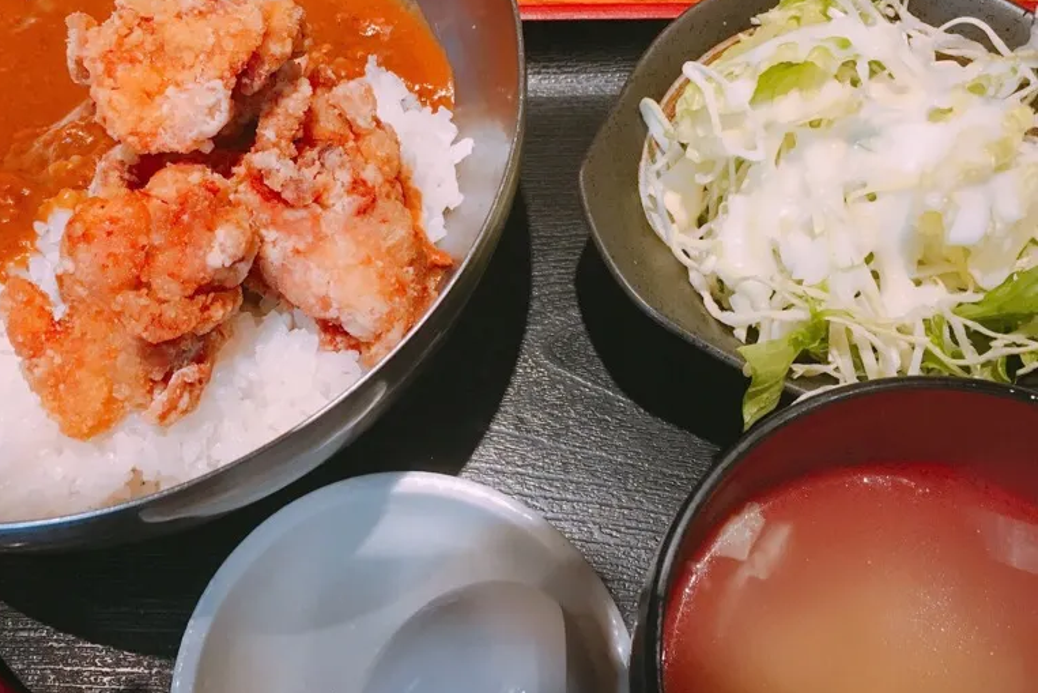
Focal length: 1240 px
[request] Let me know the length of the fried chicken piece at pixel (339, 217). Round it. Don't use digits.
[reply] seven centimetres
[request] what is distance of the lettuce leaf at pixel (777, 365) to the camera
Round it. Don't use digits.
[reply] thirty centimetres
